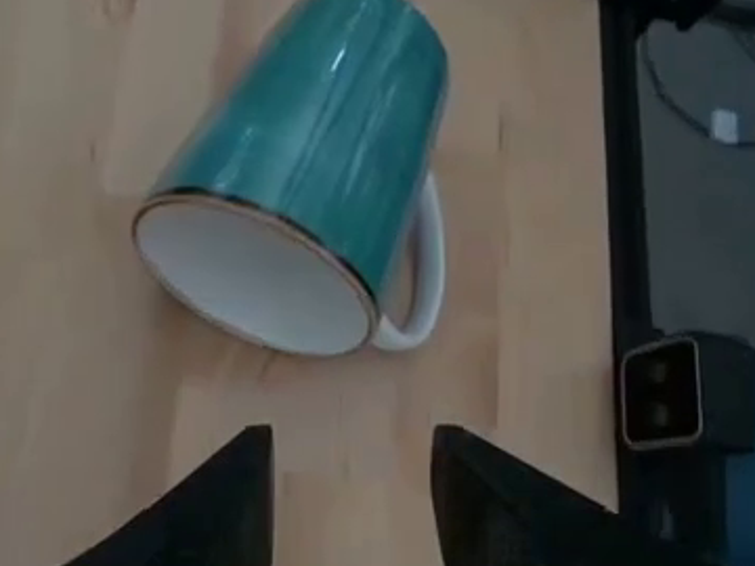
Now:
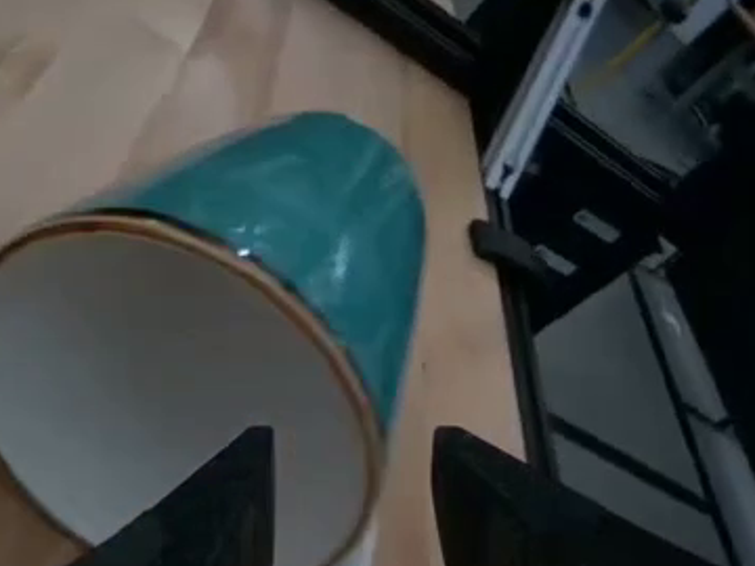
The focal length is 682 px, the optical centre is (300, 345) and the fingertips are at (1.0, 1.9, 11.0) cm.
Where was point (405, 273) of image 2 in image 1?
[406, 159]
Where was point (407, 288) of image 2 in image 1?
[407, 170]
